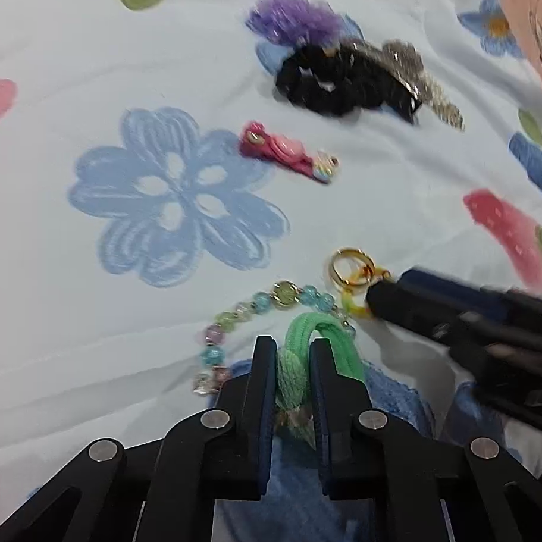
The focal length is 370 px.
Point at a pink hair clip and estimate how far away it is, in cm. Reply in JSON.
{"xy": [288, 153], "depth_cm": 20.1}
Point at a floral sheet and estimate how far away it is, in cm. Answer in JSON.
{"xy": [71, 43], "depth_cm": 19.0}
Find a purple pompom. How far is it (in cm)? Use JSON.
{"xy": [291, 16], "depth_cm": 26.3}
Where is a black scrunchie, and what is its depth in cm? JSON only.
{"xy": [326, 82], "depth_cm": 23.5}
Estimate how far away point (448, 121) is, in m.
0.309
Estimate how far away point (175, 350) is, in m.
0.134
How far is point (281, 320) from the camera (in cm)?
15.5
